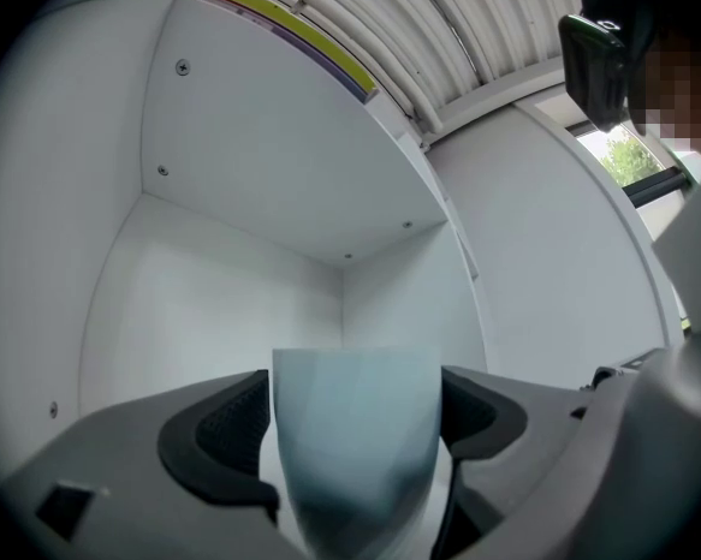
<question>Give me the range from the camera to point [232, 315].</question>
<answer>~8.5 inches</answer>
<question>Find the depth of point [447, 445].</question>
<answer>~2.8 inches</answer>
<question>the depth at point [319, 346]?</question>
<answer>~11.7 inches</answer>
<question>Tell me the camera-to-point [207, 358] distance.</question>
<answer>~6.9 inches</answer>
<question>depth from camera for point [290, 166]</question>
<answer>~6.8 inches</answer>
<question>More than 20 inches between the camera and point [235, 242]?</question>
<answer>No</answer>
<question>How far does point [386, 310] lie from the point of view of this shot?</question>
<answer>~11.4 inches</answer>
